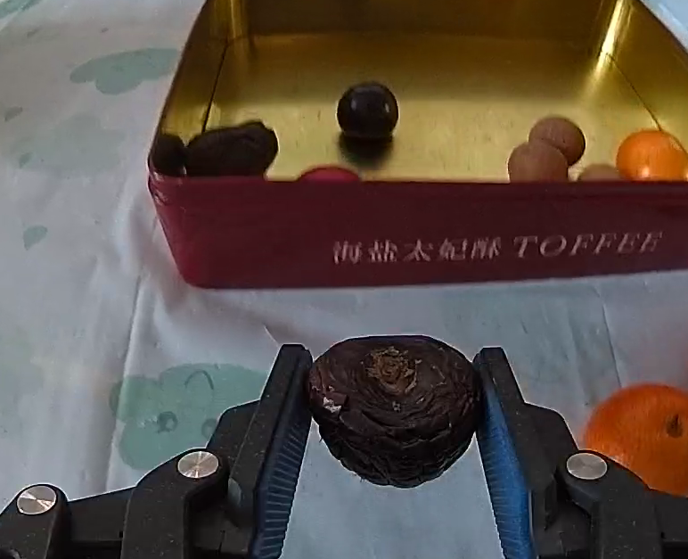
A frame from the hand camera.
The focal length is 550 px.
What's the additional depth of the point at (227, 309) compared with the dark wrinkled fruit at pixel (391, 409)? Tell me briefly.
Around 8.9cm deeper.

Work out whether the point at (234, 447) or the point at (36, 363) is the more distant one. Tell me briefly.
The point at (36, 363).

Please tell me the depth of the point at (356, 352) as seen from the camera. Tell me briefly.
Its depth is about 11.1cm.

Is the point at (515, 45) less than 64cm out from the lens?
yep

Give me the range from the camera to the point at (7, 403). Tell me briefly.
The point at (7, 403) sits about 16.4cm away.

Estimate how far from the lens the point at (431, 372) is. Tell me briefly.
I'd estimate 10.5cm.

